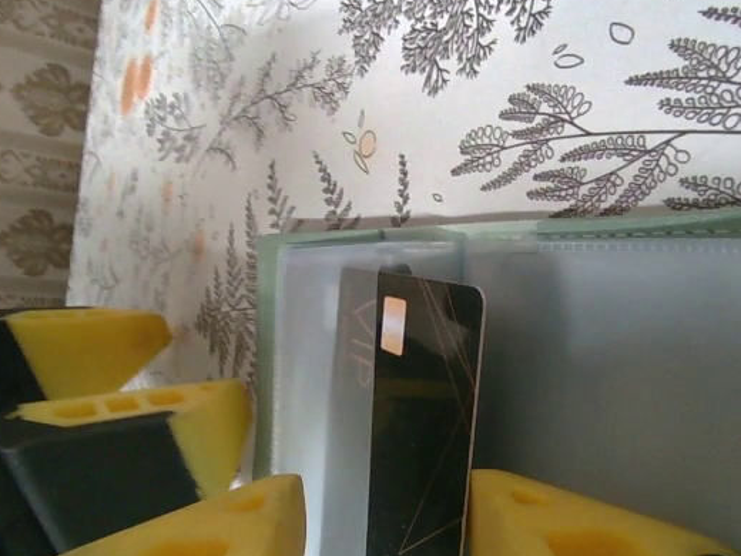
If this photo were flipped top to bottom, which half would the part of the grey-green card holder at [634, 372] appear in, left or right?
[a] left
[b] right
[b] right
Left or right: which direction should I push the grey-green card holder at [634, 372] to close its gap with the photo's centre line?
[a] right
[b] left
[b] left
